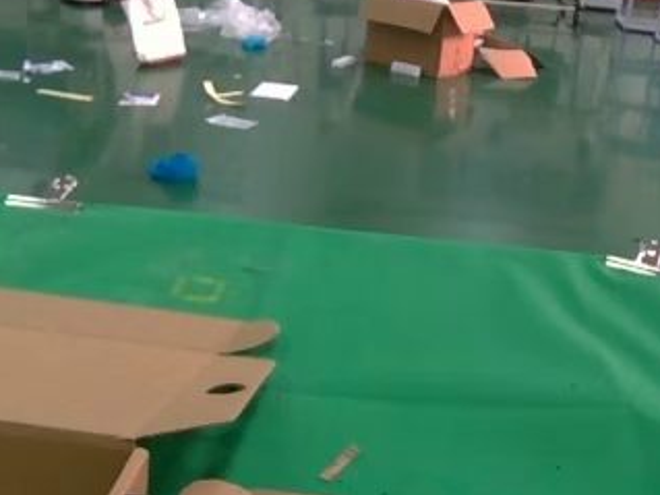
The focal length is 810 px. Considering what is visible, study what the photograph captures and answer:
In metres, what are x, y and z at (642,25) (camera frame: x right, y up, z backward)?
(2.234, 1.579, -5.527)

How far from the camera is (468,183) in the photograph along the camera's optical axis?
3040 millimetres

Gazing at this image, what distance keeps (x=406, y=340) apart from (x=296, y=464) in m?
0.16

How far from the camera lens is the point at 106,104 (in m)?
3.50

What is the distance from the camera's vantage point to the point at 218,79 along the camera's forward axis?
12.904ft

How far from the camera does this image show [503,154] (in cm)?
333.3

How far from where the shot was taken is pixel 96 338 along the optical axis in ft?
2.00

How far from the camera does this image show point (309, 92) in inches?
153.26

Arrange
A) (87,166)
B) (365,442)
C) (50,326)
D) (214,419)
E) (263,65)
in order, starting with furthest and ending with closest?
(263,65) → (87,166) → (50,326) → (365,442) → (214,419)

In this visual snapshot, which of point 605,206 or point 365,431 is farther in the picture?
point 605,206

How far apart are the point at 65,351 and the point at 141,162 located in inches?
97.93

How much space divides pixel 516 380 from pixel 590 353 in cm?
7.7

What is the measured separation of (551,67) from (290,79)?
1.58 m

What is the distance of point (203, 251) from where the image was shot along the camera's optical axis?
753 millimetres

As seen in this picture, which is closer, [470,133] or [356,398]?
[356,398]

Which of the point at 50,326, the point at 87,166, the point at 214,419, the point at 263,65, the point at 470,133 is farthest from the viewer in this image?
the point at 263,65

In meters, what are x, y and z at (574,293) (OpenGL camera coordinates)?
(0.217, -0.040, -0.713)

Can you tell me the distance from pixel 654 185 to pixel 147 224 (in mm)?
2786

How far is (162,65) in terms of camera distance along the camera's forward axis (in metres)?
4.11

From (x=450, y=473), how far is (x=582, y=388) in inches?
5.54

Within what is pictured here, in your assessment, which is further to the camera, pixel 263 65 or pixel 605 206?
pixel 263 65

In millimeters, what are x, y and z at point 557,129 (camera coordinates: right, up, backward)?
(1057, 546, -3669)

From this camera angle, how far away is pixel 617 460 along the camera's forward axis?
1.699 feet
